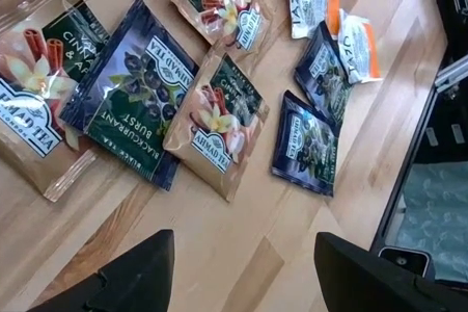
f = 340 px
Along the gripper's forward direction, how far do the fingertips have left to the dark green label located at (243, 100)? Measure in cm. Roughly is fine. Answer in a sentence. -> Depth-wise, along the approach, the dark green label located at (243, 100) lies in front of the fingers by 13 centimeters.
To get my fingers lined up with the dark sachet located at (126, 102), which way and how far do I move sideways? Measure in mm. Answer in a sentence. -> To be in line with the dark sachet located at (126, 102), the fingertips should slide 57 millimeters to the left.
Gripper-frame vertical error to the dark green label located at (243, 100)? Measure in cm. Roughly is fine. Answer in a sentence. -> The gripper's vertical error to the dark green label located at (243, 100), expressed in its own frame, is 4 centimeters up.
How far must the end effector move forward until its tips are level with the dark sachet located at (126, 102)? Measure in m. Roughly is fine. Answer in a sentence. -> Counting only the direction the gripper points, the dark sachet located at (126, 102) is ahead of the jaw tips by 0.07 meters.
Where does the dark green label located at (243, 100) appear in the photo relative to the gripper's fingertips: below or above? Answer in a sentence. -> In the photo, the dark green label located at (243, 100) is above the gripper's fingertips.
